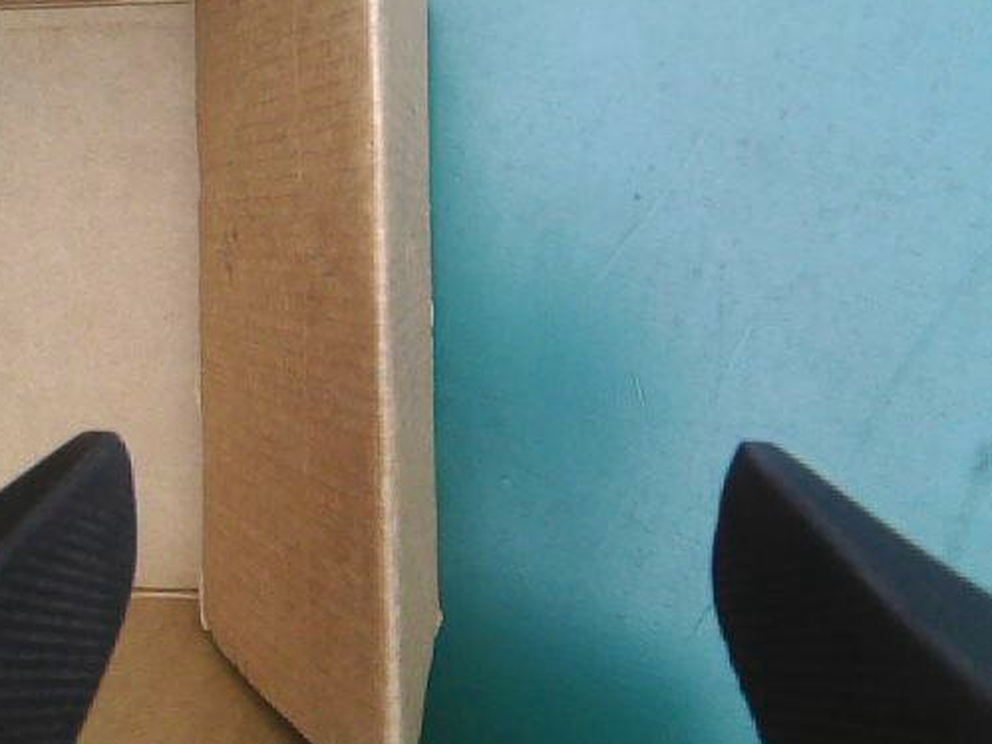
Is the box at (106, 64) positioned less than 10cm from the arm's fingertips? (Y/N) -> N
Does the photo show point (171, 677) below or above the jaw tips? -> below
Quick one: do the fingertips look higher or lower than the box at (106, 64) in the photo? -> lower
